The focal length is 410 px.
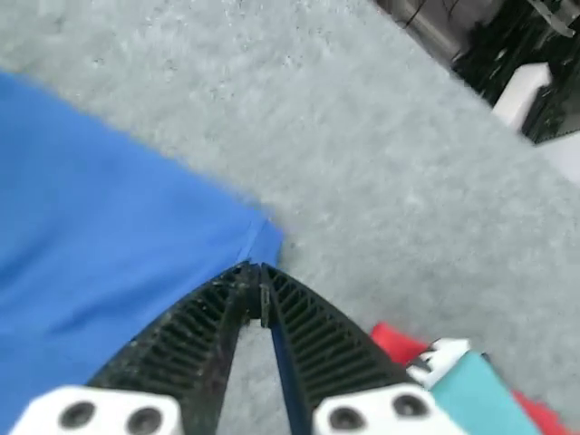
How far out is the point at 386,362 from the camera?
0.088 meters

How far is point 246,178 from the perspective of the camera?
281mm

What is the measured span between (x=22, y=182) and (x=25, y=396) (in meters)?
0.124

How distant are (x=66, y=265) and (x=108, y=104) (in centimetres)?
10.4

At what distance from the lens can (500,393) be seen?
24.1 centimetres

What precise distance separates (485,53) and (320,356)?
103.9 centimetres

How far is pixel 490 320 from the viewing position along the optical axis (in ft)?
1.035

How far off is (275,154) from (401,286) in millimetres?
132

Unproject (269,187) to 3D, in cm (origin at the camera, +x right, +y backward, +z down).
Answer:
(-1.1, -28.4, -1.7)

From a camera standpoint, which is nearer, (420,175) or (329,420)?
(329,420)

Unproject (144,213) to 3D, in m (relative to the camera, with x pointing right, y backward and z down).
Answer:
(-0.088, -0.259, 0.001)

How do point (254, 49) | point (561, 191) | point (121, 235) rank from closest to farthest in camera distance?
point (121, 235), point (254, 49), point (561, 191)

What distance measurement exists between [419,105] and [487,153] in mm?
69

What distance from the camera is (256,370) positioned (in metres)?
0.267

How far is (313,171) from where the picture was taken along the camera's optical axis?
29.4 cm

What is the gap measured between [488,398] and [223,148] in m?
0.223

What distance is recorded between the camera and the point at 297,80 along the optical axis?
11.78 inches

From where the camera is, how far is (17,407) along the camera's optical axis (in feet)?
0.764

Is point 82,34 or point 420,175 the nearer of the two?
point 82,34

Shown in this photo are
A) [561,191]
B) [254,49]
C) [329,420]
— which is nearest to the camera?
[329,420]

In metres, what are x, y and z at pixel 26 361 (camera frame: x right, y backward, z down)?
(-0.148, -0.237, 0.086)

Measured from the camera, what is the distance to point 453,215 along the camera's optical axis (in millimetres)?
318

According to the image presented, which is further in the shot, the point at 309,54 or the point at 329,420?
the point at 309,54
